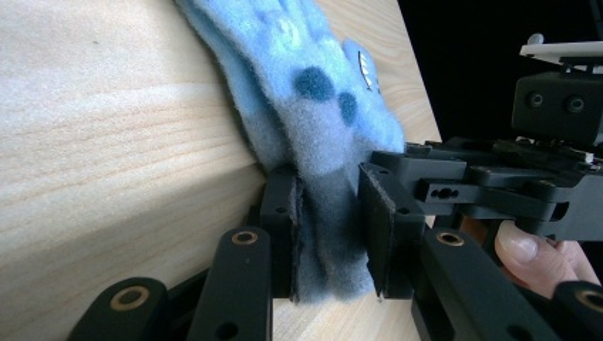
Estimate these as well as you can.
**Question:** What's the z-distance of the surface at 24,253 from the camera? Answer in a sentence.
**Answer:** The z-distance from the camera to the surface at 24,253 is 54 millimetres.

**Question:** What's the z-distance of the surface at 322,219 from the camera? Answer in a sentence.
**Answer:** The z-distance from the camera to the surface at 322,219 is 91 millimetres.

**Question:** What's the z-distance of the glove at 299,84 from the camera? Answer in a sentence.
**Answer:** The z-distance from the camera to the glove at 299,84 is 86 millimetres.

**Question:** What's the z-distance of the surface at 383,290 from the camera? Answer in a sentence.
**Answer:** The z-distance from the camera to the surface at 383,290 is 77 millimetres.

